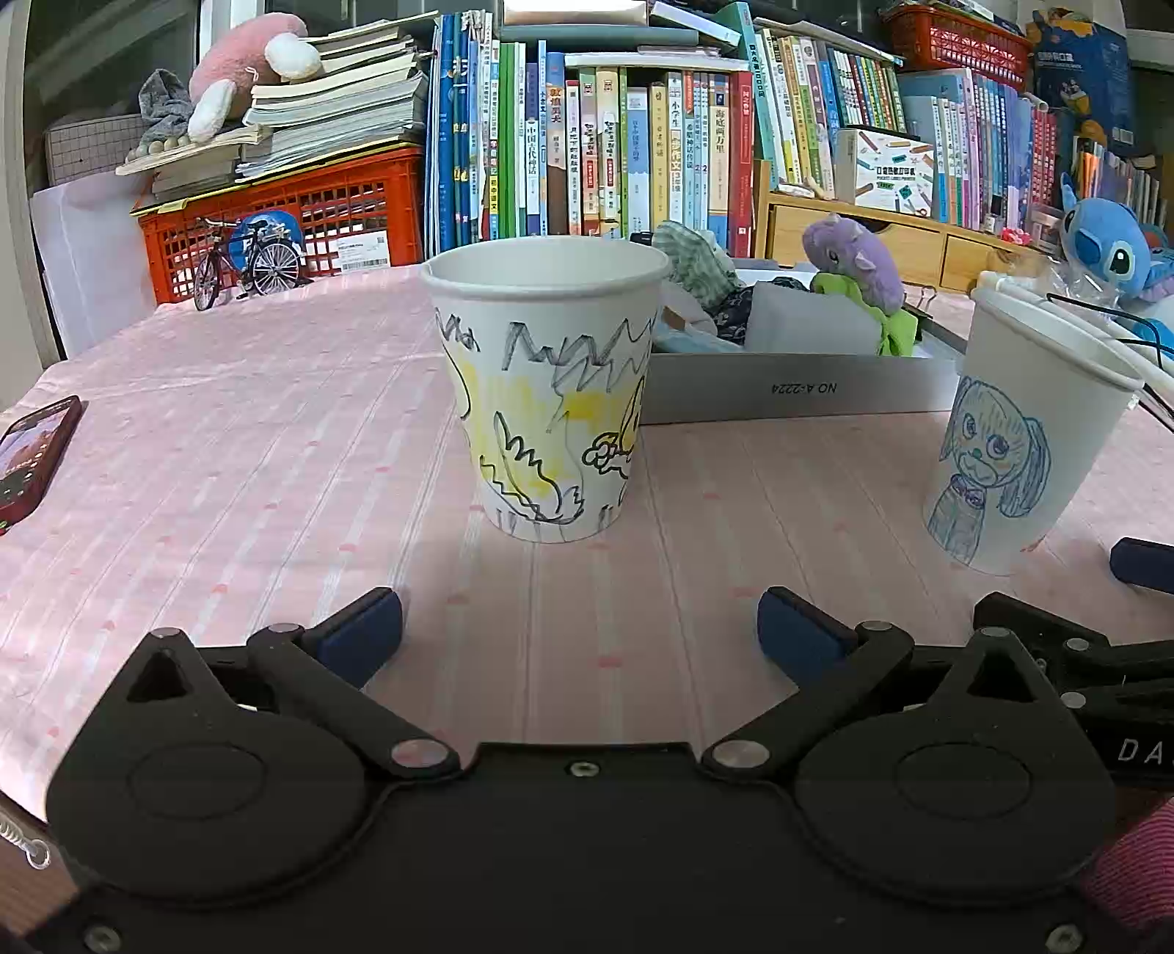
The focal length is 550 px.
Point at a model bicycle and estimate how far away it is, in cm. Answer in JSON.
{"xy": [246, 261], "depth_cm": 50.6}
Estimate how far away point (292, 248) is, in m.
0.51
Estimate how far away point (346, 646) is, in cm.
10.6
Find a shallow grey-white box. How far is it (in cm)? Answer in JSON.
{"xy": [800, 390], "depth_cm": 25.3}
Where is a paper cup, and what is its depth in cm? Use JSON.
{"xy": [1028, 434], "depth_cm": 13.5}
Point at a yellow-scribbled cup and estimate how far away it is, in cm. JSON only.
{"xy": [547, 382], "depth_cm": 15.0}
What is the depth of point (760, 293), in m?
0.28
